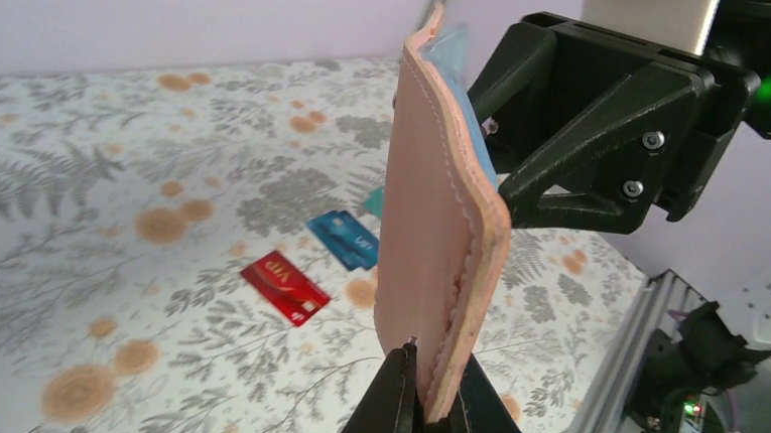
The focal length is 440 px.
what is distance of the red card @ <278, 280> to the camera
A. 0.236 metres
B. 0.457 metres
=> B
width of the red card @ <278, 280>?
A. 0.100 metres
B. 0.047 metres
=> B
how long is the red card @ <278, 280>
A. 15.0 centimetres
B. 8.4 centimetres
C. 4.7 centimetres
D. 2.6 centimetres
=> B
